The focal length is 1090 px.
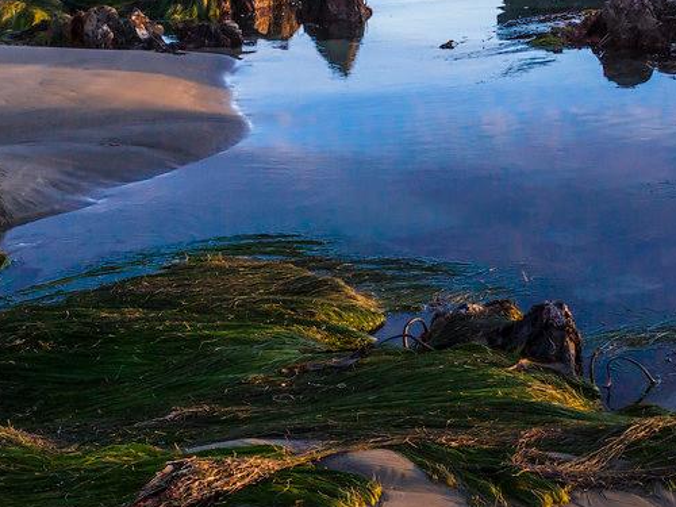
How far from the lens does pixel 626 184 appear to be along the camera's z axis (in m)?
6.52

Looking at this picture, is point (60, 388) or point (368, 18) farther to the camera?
point (368, 18)

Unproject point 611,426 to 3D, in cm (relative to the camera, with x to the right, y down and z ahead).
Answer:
(84, 53, 333)

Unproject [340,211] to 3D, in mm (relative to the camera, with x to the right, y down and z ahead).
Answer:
(12, -234, 6063)

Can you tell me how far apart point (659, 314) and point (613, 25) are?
268 inches

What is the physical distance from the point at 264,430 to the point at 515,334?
1.30 metres

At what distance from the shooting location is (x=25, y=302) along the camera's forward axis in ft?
16.2

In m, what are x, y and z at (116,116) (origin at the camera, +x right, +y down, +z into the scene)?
(-1.57, -0.97, 7.76)

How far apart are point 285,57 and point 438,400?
304 inches

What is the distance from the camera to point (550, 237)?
566cm

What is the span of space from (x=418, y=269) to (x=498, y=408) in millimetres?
1799

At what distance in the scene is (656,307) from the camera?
4807 mm

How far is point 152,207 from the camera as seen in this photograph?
617 centimetres

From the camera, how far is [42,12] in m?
11.9

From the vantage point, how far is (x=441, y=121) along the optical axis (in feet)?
26.5

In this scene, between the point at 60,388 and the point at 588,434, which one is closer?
the point at 588,434

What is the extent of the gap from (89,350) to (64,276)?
1126 mm

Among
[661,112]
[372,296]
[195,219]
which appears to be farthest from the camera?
[661,112]

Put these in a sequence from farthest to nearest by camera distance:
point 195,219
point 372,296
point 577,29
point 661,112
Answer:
point 577,29
point 661,112
point 195,219
point 372,296

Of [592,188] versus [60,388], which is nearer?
[60,388]

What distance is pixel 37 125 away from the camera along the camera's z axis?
7437mm

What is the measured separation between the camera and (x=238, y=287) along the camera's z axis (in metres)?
4.76

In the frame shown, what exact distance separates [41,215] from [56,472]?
3213 millimetres
